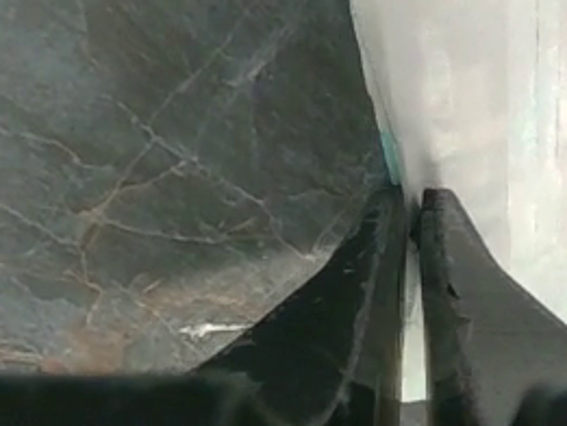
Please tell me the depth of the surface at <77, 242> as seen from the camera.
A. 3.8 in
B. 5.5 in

B. 5.5 in

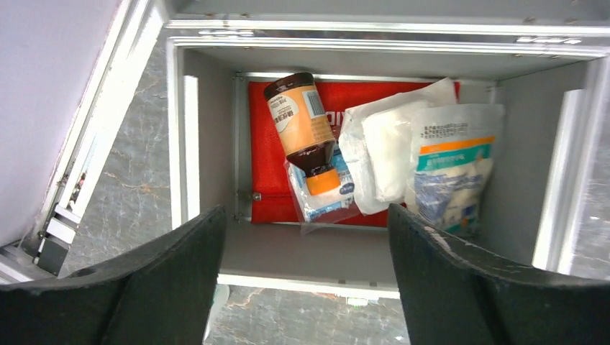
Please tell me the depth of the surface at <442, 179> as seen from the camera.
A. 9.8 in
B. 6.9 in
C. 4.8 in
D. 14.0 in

A. 9.8 in

